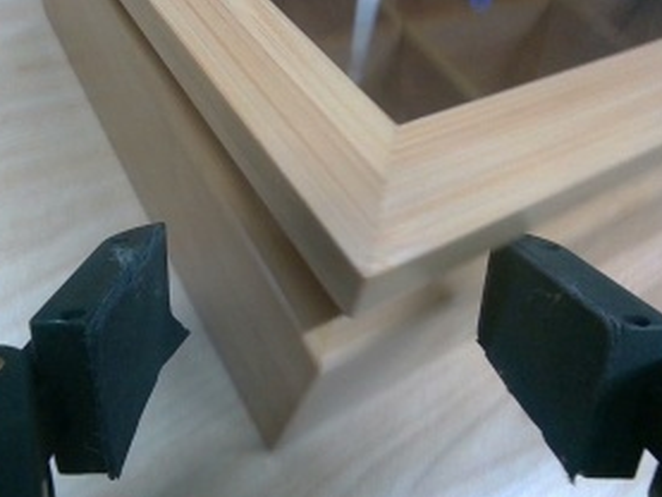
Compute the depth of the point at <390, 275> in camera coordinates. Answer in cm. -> 7.6
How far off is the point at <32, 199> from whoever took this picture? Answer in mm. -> 181
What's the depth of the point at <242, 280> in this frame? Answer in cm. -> 10.2
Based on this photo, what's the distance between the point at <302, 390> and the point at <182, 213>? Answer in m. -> 0.065
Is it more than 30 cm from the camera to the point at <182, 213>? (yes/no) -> No
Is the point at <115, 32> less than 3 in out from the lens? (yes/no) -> No
